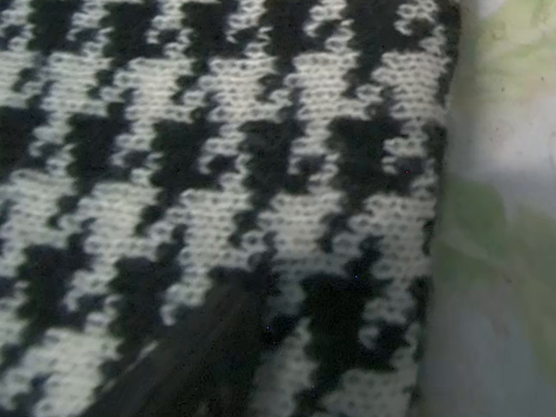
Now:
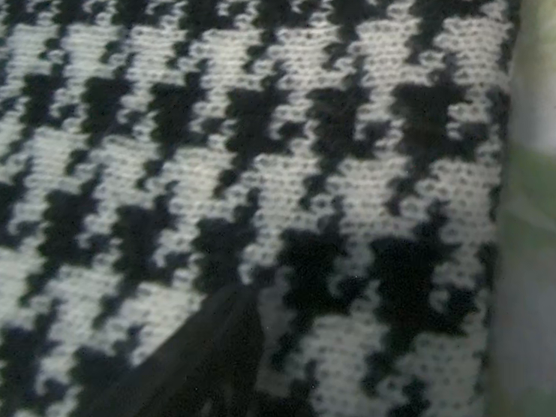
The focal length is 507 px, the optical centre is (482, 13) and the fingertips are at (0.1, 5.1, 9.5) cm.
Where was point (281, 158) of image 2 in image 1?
[210, 193]
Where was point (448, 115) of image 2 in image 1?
[384, 149]
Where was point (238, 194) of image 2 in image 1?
[162, 231]
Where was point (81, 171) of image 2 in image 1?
out of view
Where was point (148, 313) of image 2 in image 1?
[55, 362]
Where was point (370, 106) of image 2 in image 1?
[305, 139]
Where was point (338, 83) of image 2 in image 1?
[272, 116]
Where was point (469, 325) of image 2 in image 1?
[398, 360]
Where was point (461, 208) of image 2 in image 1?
[395, 243]
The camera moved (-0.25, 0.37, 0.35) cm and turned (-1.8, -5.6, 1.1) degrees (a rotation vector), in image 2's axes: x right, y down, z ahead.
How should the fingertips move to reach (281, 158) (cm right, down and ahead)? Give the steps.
In image 1: (210, 193)
Lens distortion: small, but non-square pixels can throw off triangulation
Depth ≈ 11.0 cm
Right of the camera ≈ -4.4 cm
Down from the camera ≈ 2.9 cm
From the fingertips = (right, down, depth) - fingertips = (-4.4, 2.9, 11.0) - (0.1, 5.1, 9.5) = (-4.5, -2.2, 1.5) cm
If I closed now, would that point be between the fingertips? no
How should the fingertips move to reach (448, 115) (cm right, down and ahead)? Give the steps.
In image 1: (384, 149)
Lens distortion: small, but non-square pixels can throw off triangulation
Depth ≈ 10.3 cm
Right of the camera ≈ -0.7 cm
Down from the camera ≈ 1.9 cm
From the fingertips = (right, down, depth) - fingertips = (-0.7, 1.9, 10.3) - (0.1, 5.1, 9.5) = (-0.8, -3.2, 0.8) cm
If I closed now, would that point be between the fingertips? no
